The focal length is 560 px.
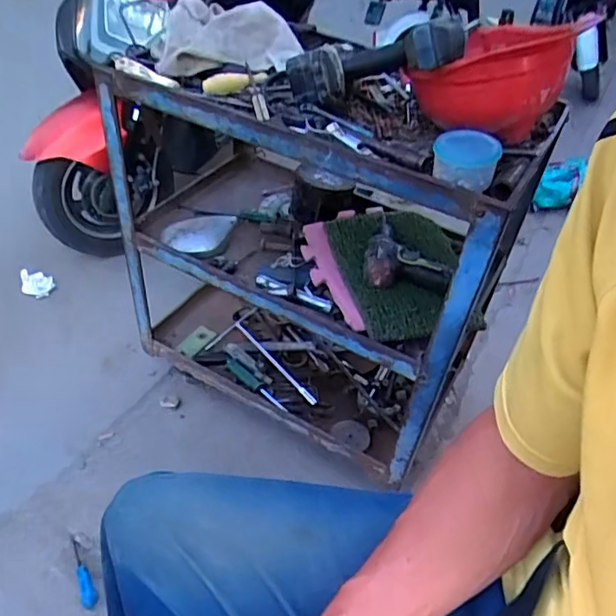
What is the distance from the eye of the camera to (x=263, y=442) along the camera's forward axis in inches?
42.88

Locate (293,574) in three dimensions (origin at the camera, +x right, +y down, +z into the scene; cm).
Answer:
(-1.3, 23.4, 49.0)

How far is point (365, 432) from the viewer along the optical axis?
1.119 m

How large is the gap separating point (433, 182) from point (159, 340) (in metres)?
0.735

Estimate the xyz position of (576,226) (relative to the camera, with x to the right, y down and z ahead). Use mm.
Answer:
(144, -44, 300)

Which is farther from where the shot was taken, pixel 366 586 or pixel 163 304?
pixel 163 304

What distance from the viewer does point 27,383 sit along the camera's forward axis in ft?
4.058

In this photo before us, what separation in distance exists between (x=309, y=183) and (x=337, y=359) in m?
0.397

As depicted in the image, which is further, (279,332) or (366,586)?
(279,332)

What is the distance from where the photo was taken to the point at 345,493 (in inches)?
21.16

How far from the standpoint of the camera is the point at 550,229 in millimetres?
1815

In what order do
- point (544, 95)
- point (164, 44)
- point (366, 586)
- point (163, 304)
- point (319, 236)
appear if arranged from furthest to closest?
point (163, 304) → point (319, 236) → point (164, 44) → point (544, 95) → point (366, 586)

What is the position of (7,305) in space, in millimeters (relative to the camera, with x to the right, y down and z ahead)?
(-747, -5, 1389)

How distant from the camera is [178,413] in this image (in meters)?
1.229

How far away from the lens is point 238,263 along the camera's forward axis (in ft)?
3.333

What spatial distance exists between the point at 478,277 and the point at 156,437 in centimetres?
79.4

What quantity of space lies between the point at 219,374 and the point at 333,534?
0.724 meters

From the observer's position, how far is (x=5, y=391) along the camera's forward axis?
3.958 ft

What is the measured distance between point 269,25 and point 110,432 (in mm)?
845

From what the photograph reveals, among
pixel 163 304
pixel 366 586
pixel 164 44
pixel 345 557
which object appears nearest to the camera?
pixel 366 586

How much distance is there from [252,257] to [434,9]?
1782 mm

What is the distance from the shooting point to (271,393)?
1.160 m

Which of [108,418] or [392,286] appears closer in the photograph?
[392,286]
